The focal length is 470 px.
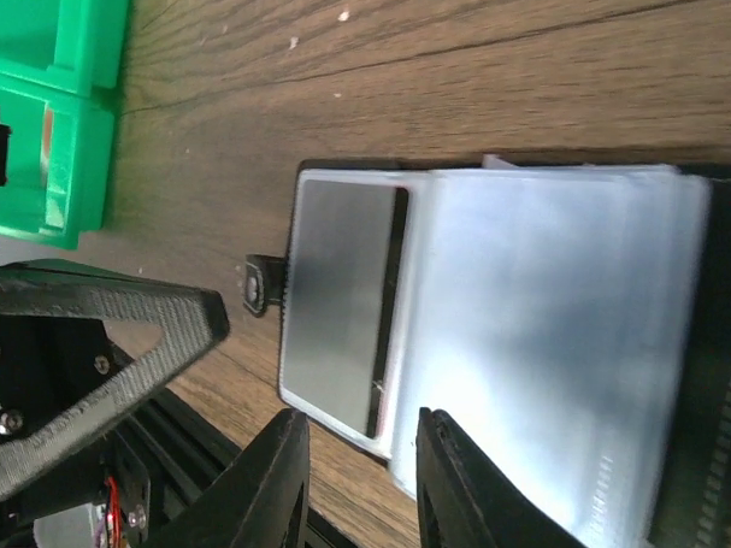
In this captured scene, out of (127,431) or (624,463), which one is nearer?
(624,463)

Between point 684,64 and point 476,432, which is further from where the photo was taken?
point 476,432

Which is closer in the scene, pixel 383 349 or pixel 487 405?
pixel 487 405

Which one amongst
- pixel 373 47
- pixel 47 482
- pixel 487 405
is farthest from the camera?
pixel 47 482

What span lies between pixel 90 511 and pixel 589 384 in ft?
1.597

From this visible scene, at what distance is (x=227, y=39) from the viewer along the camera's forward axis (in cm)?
24.6

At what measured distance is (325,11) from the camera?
0.617 feet

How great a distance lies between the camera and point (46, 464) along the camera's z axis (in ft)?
0.423

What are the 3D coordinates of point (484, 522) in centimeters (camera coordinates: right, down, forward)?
(1.4, 2.9, 5.6)

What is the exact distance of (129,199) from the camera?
0.354 metres

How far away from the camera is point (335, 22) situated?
0.603ft

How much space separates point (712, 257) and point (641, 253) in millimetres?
13

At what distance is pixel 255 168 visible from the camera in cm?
22.6

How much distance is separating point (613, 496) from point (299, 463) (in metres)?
0.069

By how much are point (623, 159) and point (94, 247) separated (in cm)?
43.9

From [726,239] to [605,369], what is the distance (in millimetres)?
35

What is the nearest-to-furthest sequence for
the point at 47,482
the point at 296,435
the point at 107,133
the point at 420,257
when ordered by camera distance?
the point at 296,435, the point at 420,257, the point at 47,482, the point at 107,133

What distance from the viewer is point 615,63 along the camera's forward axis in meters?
0.112

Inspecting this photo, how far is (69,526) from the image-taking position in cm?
48.9

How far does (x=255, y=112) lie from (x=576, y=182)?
0.549ft

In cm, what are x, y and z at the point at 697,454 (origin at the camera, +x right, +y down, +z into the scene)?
(6.8, 3.7, 9.7)

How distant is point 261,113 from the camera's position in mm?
221

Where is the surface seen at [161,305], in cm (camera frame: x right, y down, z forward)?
(-5.7, 0.9, 13.0)
